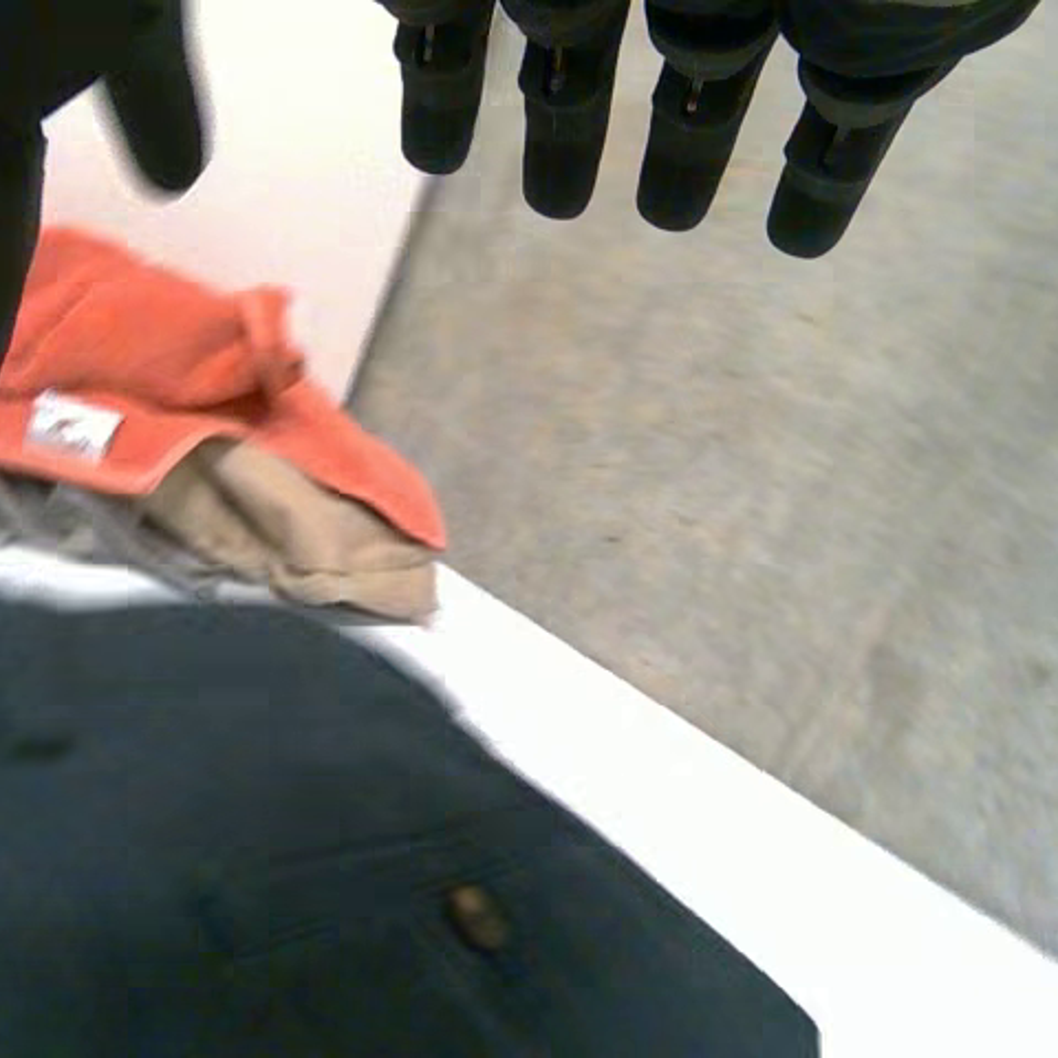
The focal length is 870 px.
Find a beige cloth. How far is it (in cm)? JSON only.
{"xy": [236, 501], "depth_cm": 58.1}
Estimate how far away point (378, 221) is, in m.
0.897
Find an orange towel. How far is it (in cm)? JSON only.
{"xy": [173, 362], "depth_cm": 58.2}
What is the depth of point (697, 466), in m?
0.700
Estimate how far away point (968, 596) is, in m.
0.566
